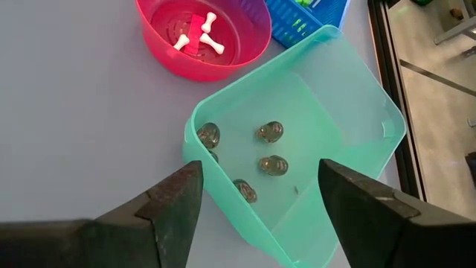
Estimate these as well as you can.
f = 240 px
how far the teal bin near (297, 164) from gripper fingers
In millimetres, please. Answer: roughly 145 millimetres
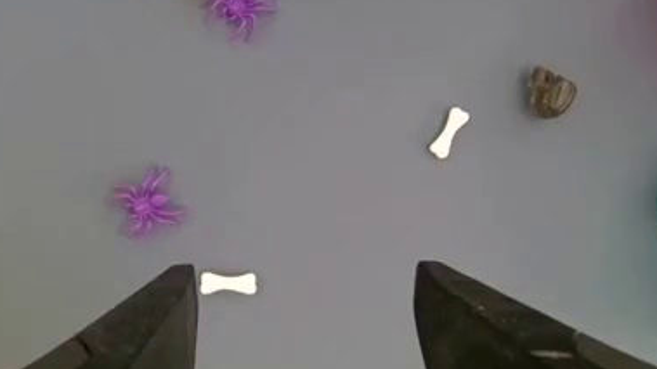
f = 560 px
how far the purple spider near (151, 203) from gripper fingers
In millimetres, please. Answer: roughly 144 millimetres
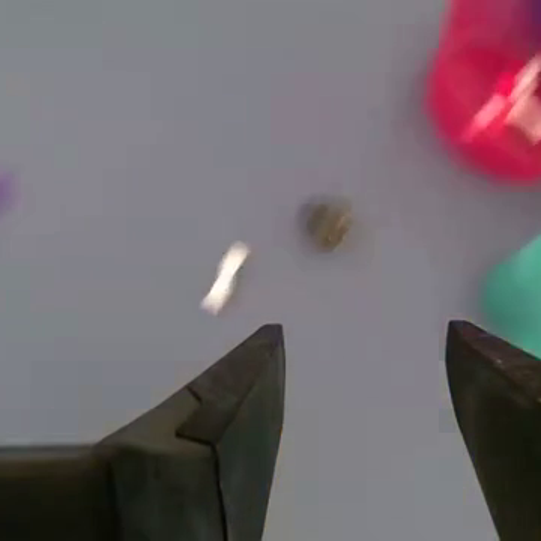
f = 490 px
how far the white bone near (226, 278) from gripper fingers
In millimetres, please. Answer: roughly 125 millimetres
